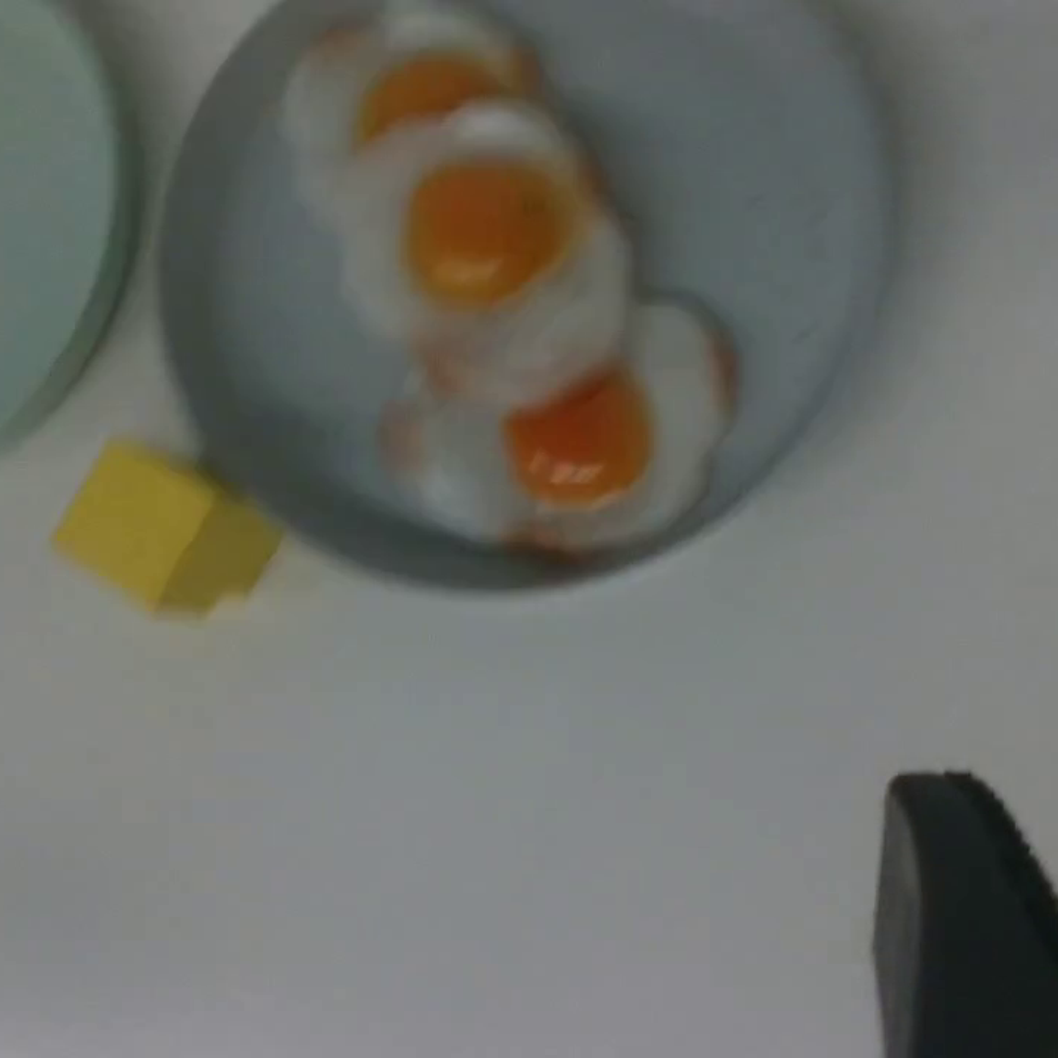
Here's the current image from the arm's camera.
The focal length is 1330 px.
If you counted objects on each side of the photo's vertical midline, which side's count, left or right, would include the yellow cube @ 163,525?
A) right
B) left
B) left
If someone accidentally deleted half the image and the yellow cube @ 163,525 survived, which half went, left or right?
A) right
B) left
A) right
